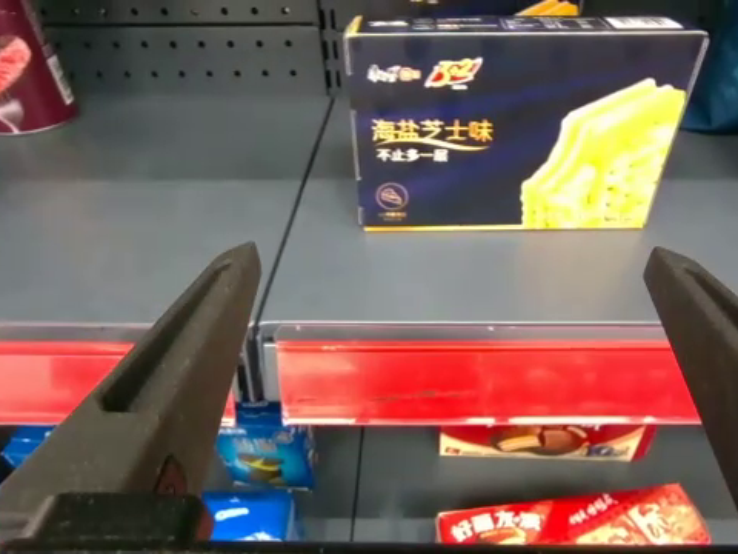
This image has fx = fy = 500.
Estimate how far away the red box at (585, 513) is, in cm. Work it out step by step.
True size ≈ 24.6 cm
Endpoints: (438, 513), (700, 513)
Size in pixels = 700 - 438 = 262 px
Depth = focal length · true size / size in pixels = 500 · 24.6 / 262 = 46.9 cm
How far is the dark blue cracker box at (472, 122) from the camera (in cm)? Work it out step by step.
True size ≈ 16.4 cm
Endpoints: (353, 124), (679, 121)
Size in pixels = √((679 - 353)² + (124 - 121)²) = 326 px
Depth = focal length · true size / size in pixels = 500 · 16.4 / 326 = 25.2 cm
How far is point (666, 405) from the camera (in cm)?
23.8
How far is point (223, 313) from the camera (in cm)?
9.8
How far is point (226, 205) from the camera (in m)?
0.316
